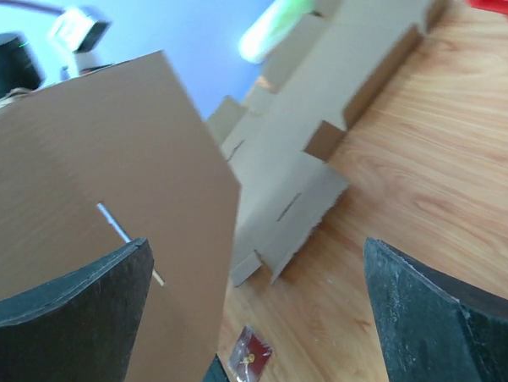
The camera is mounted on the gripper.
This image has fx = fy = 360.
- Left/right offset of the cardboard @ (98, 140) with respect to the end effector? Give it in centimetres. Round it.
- 10 cm left.
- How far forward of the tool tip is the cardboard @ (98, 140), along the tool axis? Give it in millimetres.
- 98 mm.
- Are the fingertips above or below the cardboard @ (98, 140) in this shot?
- Below.
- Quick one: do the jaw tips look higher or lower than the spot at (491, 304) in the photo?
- Higher.
